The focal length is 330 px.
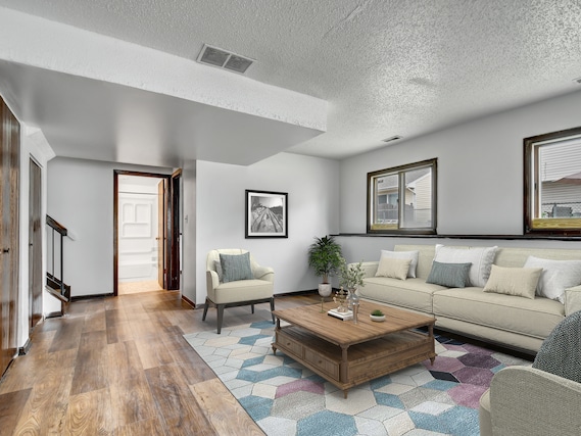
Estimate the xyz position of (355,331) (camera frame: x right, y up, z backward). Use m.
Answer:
(0.49, -0.85, -2.43)

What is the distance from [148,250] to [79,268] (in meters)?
2.70

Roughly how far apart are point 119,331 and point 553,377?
4.02 metres

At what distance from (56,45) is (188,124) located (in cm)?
123

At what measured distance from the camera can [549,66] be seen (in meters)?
2.71

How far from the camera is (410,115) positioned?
13.1 ft

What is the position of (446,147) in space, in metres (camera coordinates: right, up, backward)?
(2.19, 0.99, -4.49)

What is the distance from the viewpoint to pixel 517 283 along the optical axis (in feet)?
9.84

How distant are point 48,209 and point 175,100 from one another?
13.0 ft

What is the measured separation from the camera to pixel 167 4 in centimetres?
202

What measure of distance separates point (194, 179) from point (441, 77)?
12.0 feet

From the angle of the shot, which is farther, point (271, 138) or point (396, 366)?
point (271, 138)

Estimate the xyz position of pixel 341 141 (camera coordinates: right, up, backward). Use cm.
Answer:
(81, 121, -514)

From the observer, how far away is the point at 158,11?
2085mm

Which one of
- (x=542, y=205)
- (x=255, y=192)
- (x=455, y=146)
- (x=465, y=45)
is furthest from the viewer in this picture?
(x=255, y=192)

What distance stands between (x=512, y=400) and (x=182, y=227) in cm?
548

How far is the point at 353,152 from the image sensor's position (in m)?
5.92

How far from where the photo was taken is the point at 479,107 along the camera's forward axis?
368 cm

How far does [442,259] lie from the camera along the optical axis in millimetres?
3882

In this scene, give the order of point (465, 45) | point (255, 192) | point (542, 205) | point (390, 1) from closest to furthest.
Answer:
point (390, 1) → point (465, 45) → point (542, 205) → point (255, 192)

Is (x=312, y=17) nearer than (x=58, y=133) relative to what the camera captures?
Yes

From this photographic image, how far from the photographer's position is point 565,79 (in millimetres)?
2930

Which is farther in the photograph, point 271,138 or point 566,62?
point 271,138
